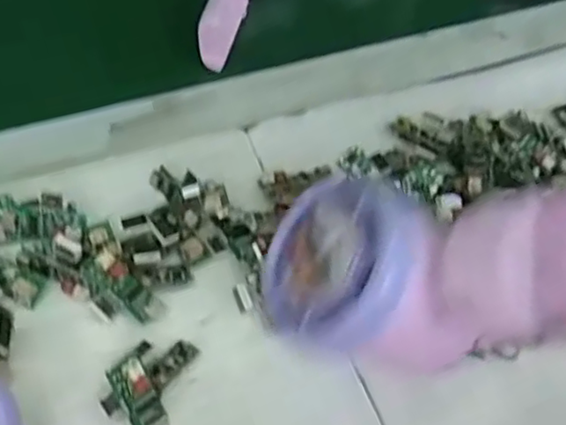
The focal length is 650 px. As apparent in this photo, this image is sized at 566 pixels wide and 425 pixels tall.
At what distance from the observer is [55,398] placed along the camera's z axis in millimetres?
278

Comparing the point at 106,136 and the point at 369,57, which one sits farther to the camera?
the point at 369,57

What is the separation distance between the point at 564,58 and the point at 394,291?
1.008 feet

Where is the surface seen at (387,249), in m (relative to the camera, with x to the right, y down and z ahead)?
(0.030, 0.010, 0.184)

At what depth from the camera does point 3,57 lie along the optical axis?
85.6 centimetres

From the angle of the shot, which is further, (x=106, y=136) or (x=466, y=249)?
(x=106, y=136)

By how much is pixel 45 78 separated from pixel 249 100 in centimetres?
59.9

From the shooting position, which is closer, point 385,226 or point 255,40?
point 385,226

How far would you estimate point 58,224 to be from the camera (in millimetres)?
307

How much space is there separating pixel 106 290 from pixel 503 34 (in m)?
0.332

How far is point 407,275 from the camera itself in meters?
0.185

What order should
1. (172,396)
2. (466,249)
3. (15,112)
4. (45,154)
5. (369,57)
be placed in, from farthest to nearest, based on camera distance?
(15,112) > (369,57) > (45,154) > (172,396) > (466,249)

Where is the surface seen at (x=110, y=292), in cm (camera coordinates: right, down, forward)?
(-7.7, 3.6, 29.3)

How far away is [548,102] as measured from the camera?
1.326ft

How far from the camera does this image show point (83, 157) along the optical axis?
1.196ft

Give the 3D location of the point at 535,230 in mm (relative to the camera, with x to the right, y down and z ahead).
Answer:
(73, 5, 185)

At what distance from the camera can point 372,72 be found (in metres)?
0.411

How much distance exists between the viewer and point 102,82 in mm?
929

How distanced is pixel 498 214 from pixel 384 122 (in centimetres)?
19.5

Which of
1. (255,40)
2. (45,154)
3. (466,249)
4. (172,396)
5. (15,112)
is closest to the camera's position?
(466,249)

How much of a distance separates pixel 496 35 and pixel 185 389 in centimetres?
33.1

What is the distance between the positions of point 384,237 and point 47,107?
81.0 cm

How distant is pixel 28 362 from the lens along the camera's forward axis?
285 millimetres
